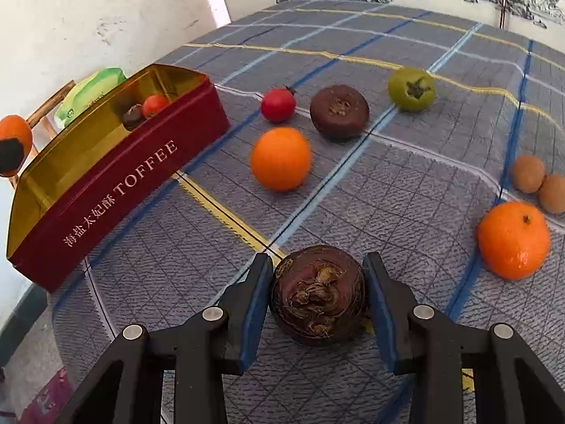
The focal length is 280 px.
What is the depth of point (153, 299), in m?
0.133
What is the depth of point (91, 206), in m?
0.153
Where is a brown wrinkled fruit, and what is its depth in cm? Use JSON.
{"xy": [527, 171], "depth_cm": 13.2}
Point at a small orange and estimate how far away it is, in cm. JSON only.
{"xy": [514, 236], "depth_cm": 9.9}
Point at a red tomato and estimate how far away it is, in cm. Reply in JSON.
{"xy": [279, 102], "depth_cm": 20.9}
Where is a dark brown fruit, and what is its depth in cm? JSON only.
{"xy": [317, 293], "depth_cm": 9.3}
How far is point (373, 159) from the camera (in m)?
0.179
